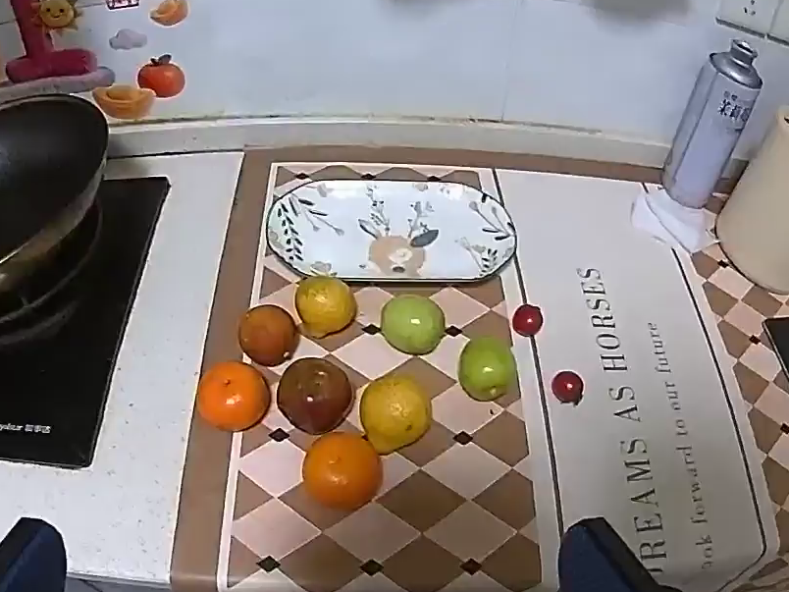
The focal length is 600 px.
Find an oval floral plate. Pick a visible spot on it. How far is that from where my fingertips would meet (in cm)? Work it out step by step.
Where the fingertips would meet: pixel (308, 503), depth ≈ 13.1 cm
Oval floral plate: pixel (356, 230), depth ≈ 67.9 cm
Ahead = object depth - fingertip depth = 67.9 - 13.1 = 54.8 cm
Right of the fingertips ≈ 5.4 cm
Down from the fingertips ≈ -16.8 cm
Total distance = sqrt(ahead^2 + right^2 + down^2) = sqrt(54.8^2 + 5.4^2 + (-16.8)^2) = 57.6 cm
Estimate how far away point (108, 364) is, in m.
0.590
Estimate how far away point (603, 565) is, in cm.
9.4
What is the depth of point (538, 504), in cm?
49.2
